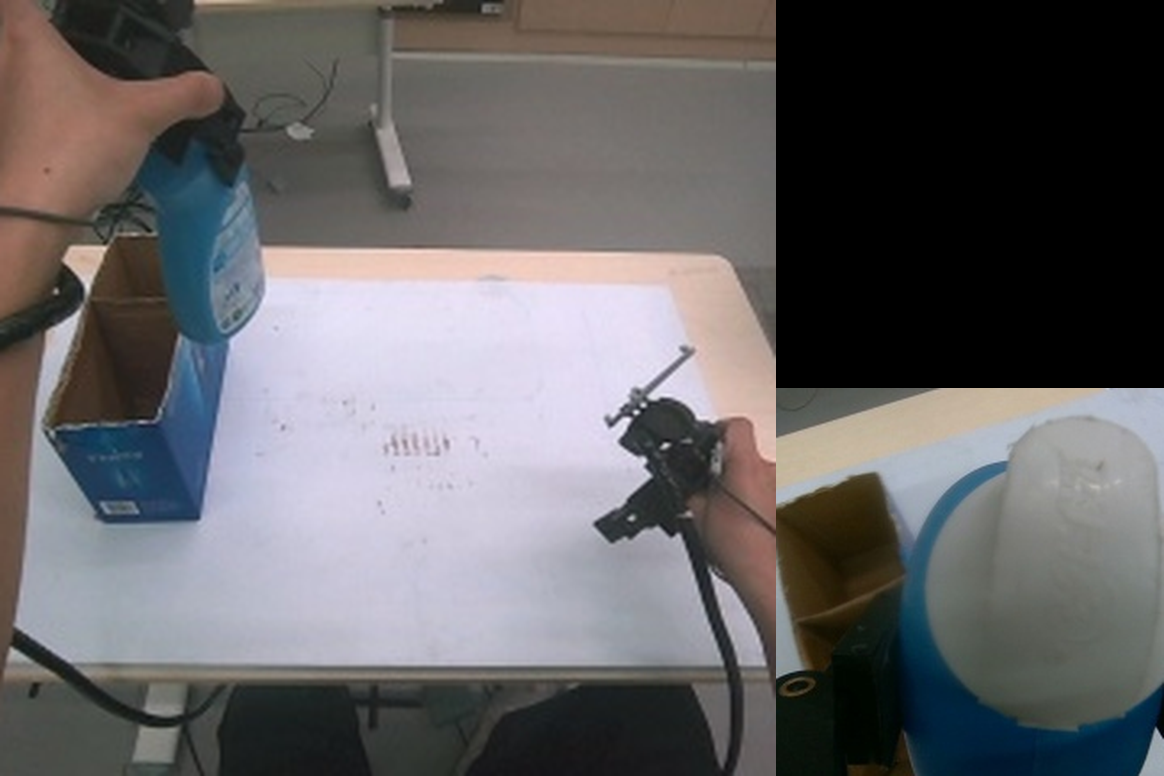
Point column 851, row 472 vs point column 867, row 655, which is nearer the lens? Point column 867, row 655
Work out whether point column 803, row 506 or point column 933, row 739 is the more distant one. Point column 803, row 506
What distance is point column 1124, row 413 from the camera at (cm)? 50.9 cm
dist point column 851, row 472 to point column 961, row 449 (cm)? 15.0 cm
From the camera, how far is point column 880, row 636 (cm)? 7.7 cm
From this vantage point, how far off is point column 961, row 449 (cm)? 50.8 cm
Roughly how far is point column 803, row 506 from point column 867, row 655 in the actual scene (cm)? 30.4 cm
